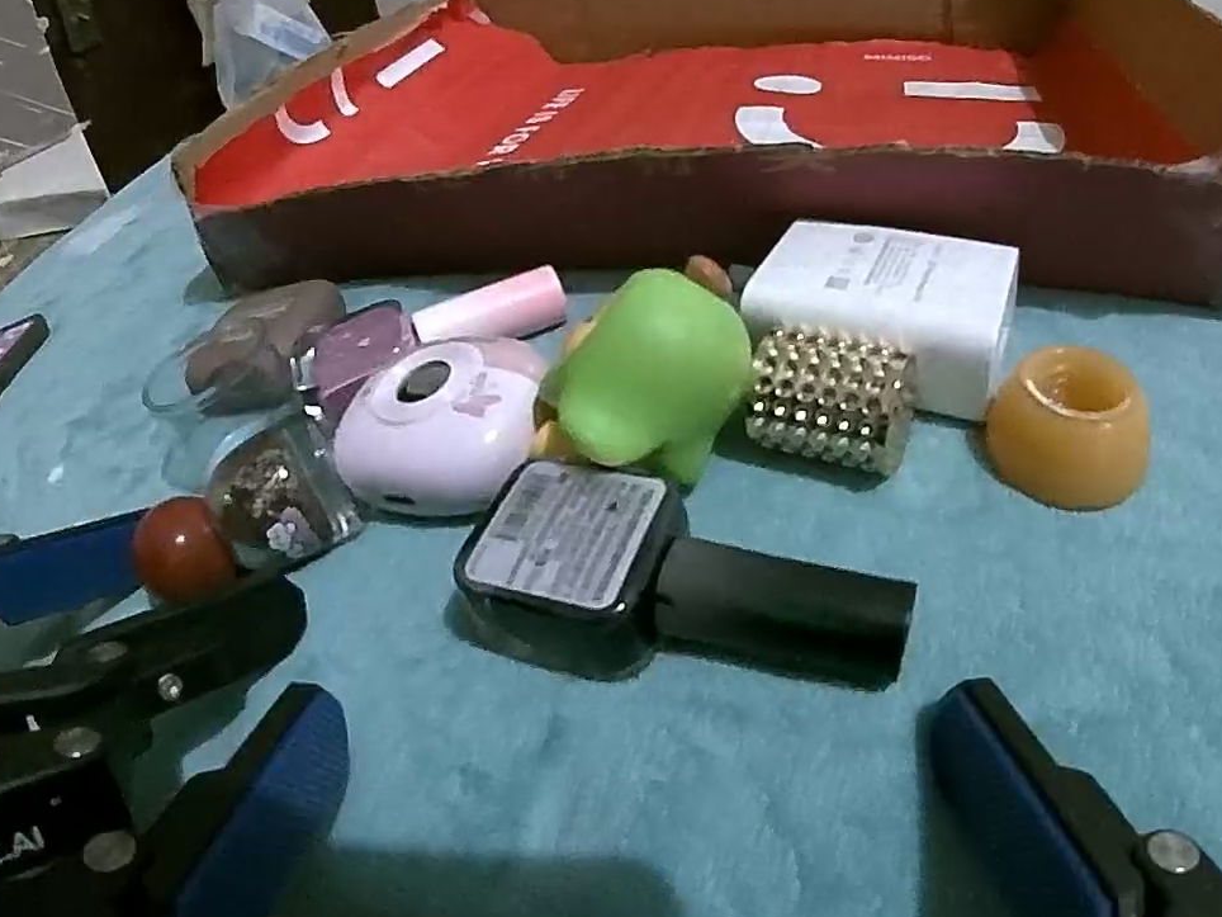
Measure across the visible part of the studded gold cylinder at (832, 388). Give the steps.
Actual span: about 2.7 cm
Edge pixels: (817, 462), (844, 333)
Span in the image = sqrt((844 - 817)^2 + (462 - 333)^2) = 132 px
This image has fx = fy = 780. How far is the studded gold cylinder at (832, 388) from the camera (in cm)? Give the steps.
Distance = focal length * actual span / span in the image = 780 * 2.7 / 132 = 16.0 cm
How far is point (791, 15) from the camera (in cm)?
37.2
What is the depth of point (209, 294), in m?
0.29
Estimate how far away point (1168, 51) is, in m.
0.19
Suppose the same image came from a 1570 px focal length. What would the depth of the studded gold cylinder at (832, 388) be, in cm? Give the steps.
Distance = focal length * actual span / span in the image = 1570 * 2.7 / 132 = 32.1 cm
